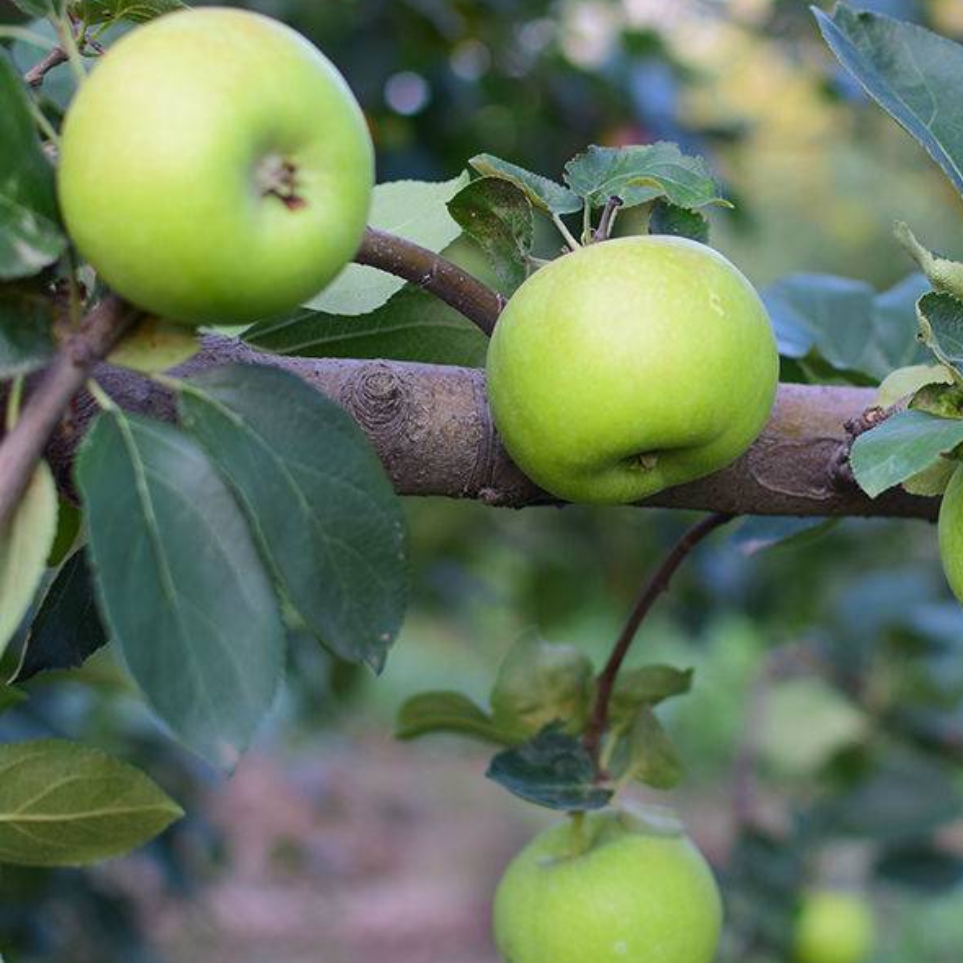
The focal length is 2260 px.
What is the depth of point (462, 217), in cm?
61.4
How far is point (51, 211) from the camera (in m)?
0.507
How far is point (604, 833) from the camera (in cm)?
72.0
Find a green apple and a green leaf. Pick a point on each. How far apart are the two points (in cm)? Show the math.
Green apple: at (216, 167), depth ≈ 48.8 cm
Green leaf: at (180, 583), depth ≈ 50.5 cm
Difference across the image ≈ 9.2 cm
Depth difference = 50.5 - 48.8 = 1.7 cm
Straight-line distance = √(difference across the image² + depth difference²) = √(9.2² + 1.7²) = 9.4 cm
